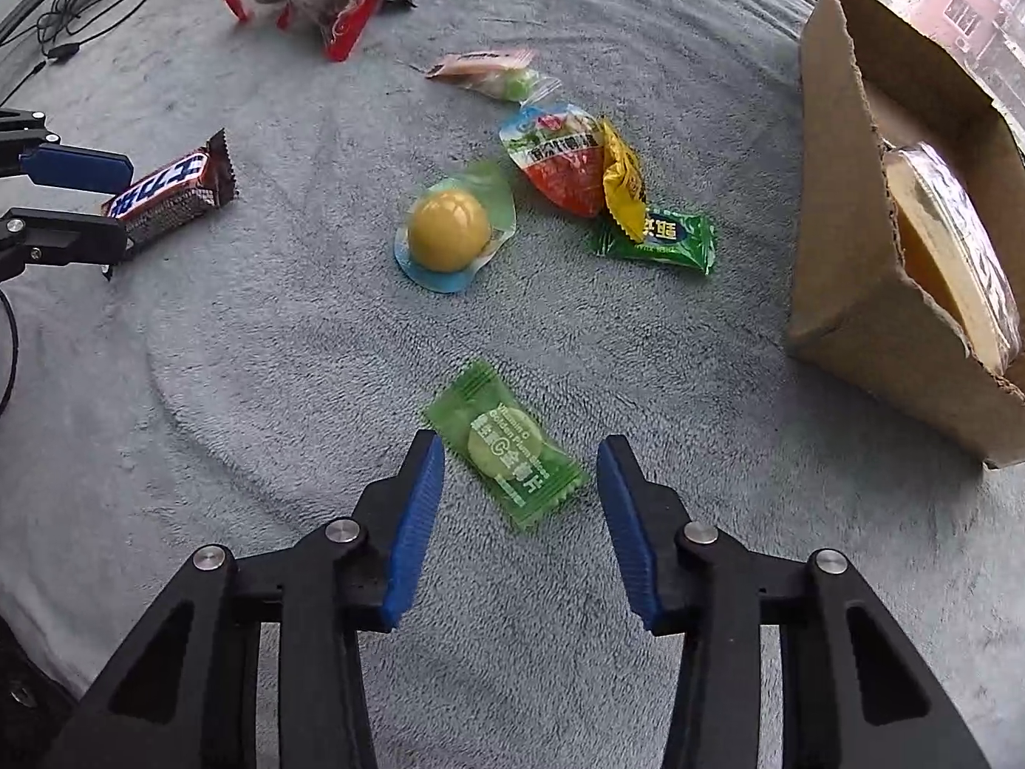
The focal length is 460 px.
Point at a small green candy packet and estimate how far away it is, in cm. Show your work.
Location: (477, 415)
Endpoints: (449, 385), (557, 506)
Apparent size = sqrt((557 - 449)^2 + (506 - 385)^2) = 162 px
Actual size ≈ 4.8 cm
Depth = focal length * actual size / apparent size = 460 * 4.8 / 162 = 13.6 cm
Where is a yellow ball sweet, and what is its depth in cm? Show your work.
Location: (448, 231)
Endpoints: (408, 241), (489, 220)
Apparent size = sqrt((489 - 408)^2 + (241 - 220)^2) = 84 px
Actual size ≈ 2.7 cm
Depth = focal length * actual size / apparent size = 460 * 2.7 / 84 = 14.8 cm
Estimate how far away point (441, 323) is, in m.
0.14
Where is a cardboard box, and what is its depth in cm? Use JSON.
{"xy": [843, 257], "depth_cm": 11.7}
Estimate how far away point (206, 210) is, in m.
0.15
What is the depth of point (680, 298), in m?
0.15
